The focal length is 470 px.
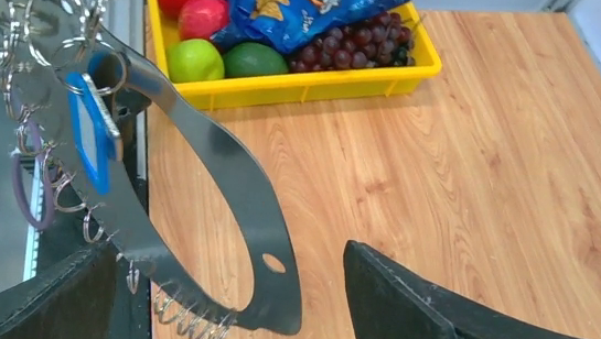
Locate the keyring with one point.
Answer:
[235, 174]

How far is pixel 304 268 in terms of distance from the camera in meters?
0.536

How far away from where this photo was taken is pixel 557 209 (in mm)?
662

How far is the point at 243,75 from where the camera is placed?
59.8cm

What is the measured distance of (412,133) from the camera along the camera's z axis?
2.210 feet

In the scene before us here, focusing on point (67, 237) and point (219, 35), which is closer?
point (67, 237)

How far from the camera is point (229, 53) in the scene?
0.609 metres

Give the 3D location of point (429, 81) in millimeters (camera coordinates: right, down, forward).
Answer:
(184, -127, 731)

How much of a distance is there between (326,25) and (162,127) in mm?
242

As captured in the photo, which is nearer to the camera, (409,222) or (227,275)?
(227,275)

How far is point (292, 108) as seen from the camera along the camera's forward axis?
2.131ft

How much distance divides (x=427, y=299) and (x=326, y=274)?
1.475 feet

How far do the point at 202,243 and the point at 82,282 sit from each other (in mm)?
424

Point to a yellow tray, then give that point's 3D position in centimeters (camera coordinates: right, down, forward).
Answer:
(322, 88), at (2.6, -10.5, 63.7)

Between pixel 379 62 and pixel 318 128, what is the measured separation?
11.8cm

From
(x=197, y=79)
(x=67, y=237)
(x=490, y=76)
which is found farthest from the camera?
(x=490, y=76)

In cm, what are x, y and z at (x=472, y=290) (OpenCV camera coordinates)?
(19.6, 14.0, 57.1)

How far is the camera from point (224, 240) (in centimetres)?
53.0

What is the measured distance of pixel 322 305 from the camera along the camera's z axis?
518mm
